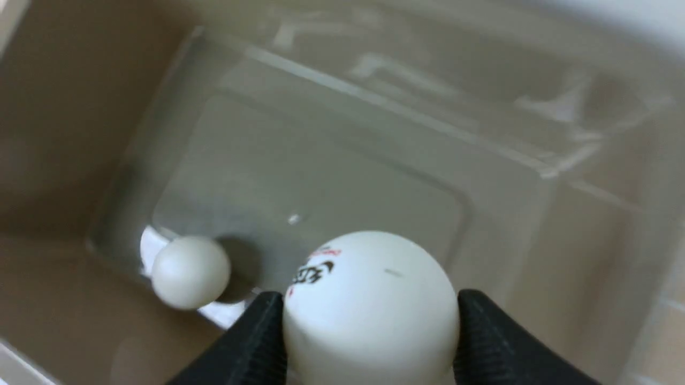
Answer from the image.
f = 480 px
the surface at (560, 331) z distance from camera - 24 centimetres
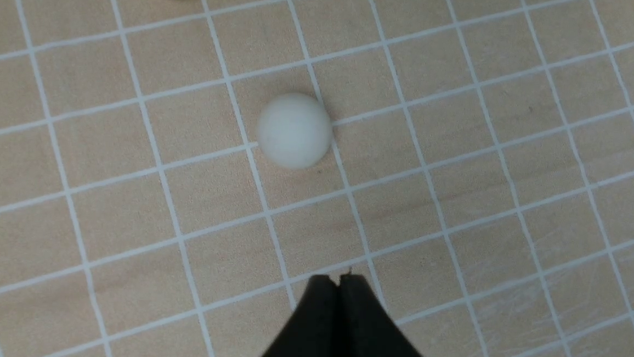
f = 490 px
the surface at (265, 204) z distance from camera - 27 centimetres
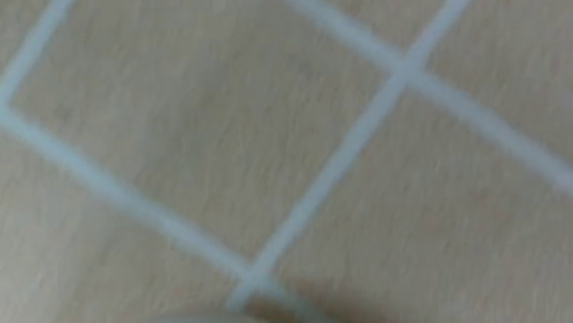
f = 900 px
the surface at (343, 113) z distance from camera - 13 centimetres
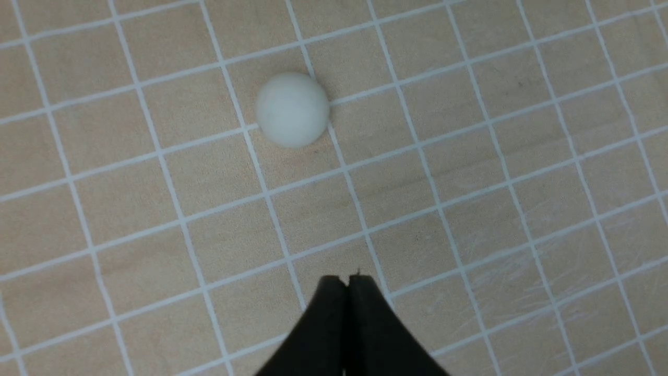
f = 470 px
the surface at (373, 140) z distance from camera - 28 centimetres
